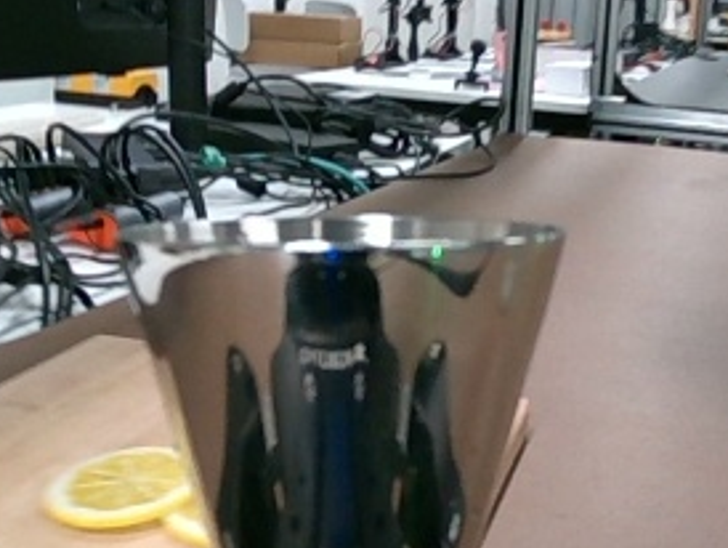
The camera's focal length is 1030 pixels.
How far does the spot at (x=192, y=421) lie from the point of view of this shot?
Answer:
Roughly 0.104 m.
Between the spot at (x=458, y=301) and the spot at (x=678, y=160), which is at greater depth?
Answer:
I'd go with the spot at (x=678, y=160).
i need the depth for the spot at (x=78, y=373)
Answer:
Estimated at 0.513 m.
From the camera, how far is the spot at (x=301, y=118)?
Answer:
That's 1.285 m.
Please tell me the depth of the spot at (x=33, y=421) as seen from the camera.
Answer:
The spot at (x=33, y=421) sits about 0.461 m away.
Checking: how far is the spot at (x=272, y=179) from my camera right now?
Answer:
Roughly 1.084 m from the viewpoint.
